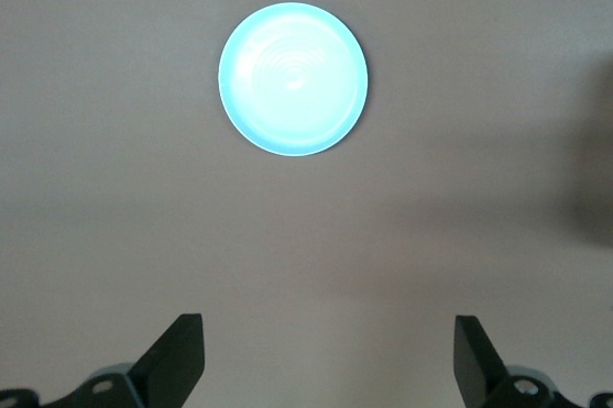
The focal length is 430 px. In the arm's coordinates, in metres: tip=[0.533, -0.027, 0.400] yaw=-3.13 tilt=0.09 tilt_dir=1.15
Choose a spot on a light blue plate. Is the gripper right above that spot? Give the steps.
Light blue plate: pixel (294, 77)
Where the gripper would land: (359, 173)
Offset right in the image ≈ -0.081 m
Offset up in the image ≈ 0.126 m
Image right, in the arm's axes = (cos(yaw), sin(yaw)) = (cos(-3.13), sin(-3.13)) = (-1.000, -0.012)
Image up, in the arm's axes = (-sin(yaw), cos(yaw)) = (0.012, -1.000)
Move = offset right · image right + offset up · image up = -0.081 · (-1.000, -0.012) + 0.126 · (0.012, -1.000) = (0.083, -0.125) m
Target = tip + move = (0.533, -0.027) + (0.083, -0.125) = (0.616, -0.152) m
Distance to move = √(0.083² + (-0.125)²) = 0.150 m
Lined up (within 0.02 m)? 0.150 ≥ 0.02, so no
